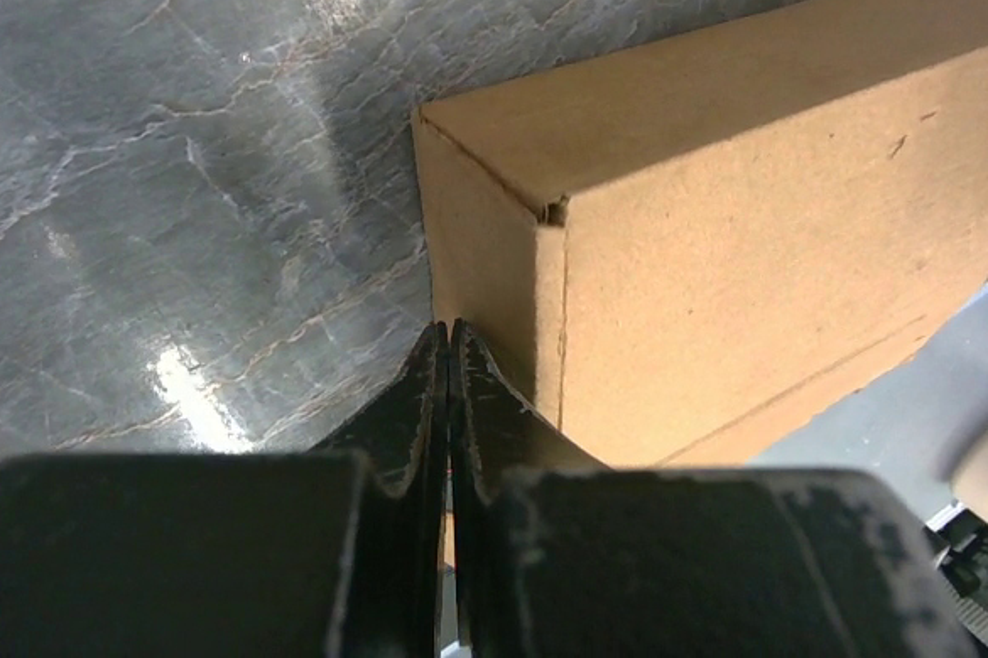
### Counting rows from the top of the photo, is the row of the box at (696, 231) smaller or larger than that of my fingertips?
Smaller.

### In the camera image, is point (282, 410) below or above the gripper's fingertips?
Below.

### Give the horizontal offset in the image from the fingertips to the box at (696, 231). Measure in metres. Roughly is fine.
0.05 metres right.

